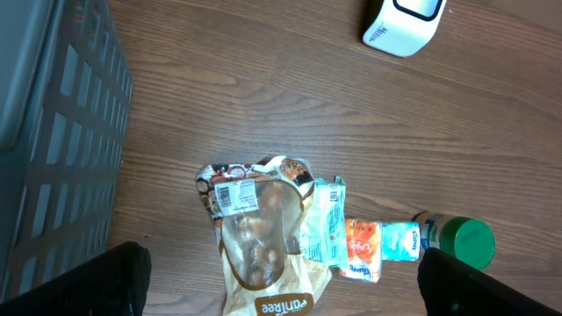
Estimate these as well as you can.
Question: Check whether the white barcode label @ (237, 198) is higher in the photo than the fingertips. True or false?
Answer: True.

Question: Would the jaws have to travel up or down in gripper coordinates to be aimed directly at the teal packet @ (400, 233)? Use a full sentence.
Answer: To aim directly at the teal packet @ (400, 233), the end effector must shift, in its own frame, down.

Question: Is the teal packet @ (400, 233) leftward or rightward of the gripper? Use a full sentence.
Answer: Measured against the claw, the teal packet @ (400, 233) lies right.

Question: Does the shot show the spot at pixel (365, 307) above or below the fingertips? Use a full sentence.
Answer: In the shot, the spot at pixel (365, 307) is below the fingertips.

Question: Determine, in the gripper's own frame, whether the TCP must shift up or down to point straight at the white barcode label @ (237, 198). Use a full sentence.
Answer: To aim directly at the white barcode label @ (237, 198), the end effector must shift, in its own frame, down.

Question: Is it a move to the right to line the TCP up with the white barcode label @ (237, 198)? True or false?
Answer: False.

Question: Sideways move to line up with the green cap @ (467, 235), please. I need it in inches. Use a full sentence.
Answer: Taken left-right from the claw, the green cap @ (467, 235) is located 9.3in right.

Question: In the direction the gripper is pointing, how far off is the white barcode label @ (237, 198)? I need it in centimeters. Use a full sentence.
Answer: The approach-axis offset between the TCP and the white barcode label @ (237, 198) is 21.1cm.

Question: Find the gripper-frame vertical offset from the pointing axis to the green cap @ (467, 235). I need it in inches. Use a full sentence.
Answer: For the arm to point straight at the green cap @ (467, 235), its up/down shift in the tool frame is 6.8in down.

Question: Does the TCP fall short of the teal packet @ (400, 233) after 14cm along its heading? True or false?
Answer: True.

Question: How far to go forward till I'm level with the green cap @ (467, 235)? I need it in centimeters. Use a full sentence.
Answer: The forward offset of the green cap @ (467, 235) from the gripper's fingertips along the gripper's axis is 20.9cm.

